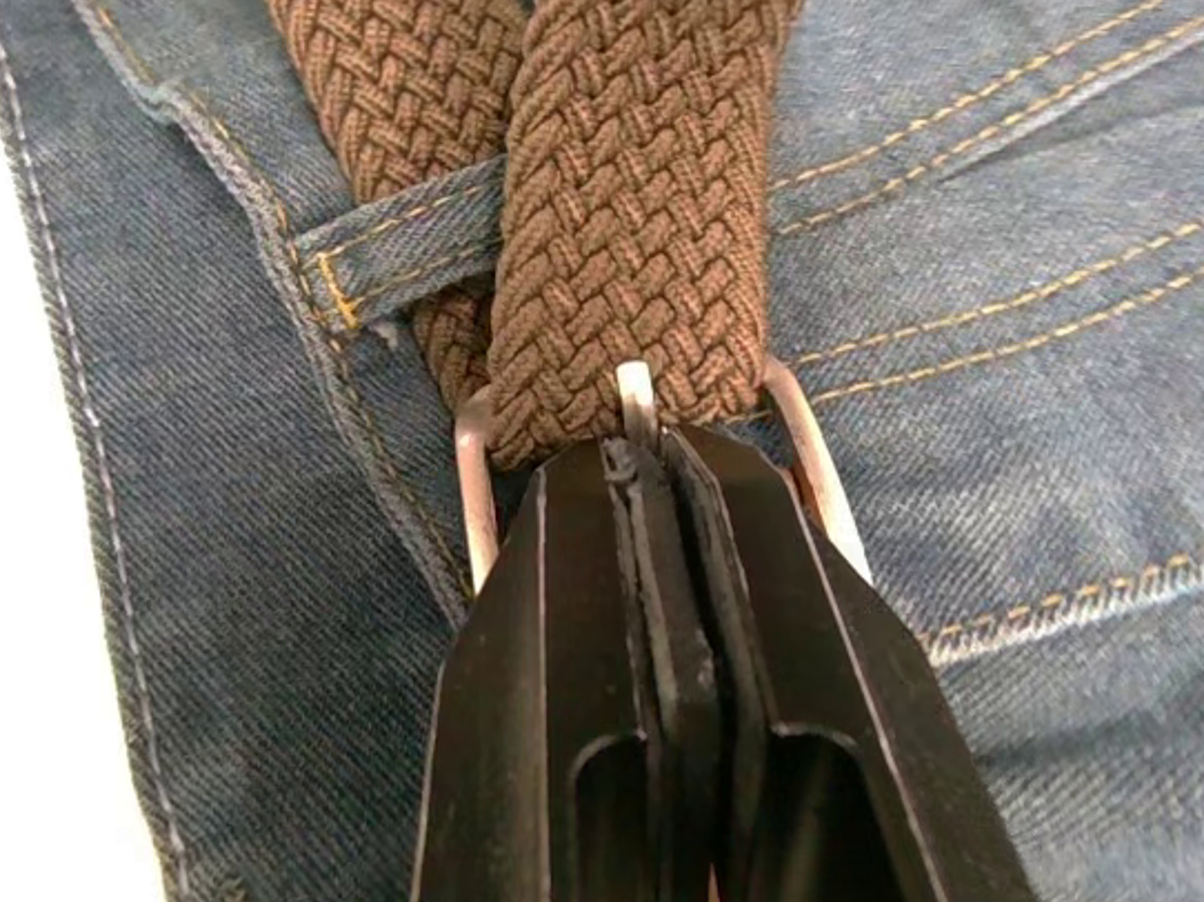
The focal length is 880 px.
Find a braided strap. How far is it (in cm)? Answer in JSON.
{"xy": [665, 1], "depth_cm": 9.3}
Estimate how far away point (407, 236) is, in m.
0.104
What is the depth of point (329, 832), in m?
0.090
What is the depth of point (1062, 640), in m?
0.103
